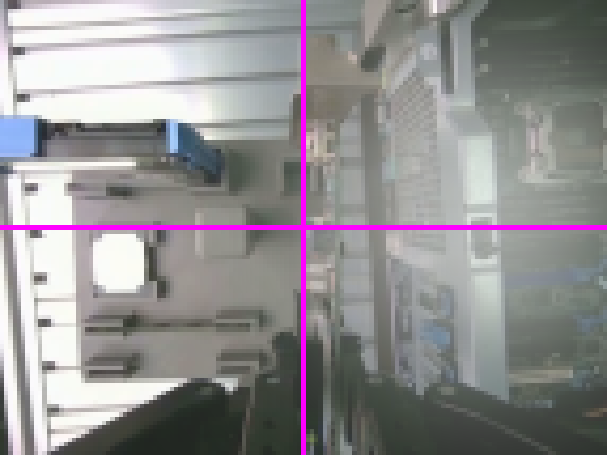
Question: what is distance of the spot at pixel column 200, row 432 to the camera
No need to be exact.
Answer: 10 centimetres.

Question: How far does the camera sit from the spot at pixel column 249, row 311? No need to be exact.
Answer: 35 centimetres.

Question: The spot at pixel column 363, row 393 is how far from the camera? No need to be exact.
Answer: 10 centimetres.

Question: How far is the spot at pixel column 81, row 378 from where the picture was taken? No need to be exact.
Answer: 36 centimetres.

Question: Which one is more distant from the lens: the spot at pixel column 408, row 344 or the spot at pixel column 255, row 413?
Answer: The spot at pixel column 408, row 344.

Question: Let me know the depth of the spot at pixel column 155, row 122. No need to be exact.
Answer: 20 centimetres.

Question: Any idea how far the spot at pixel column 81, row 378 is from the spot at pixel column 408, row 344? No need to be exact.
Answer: 29 centimetres.

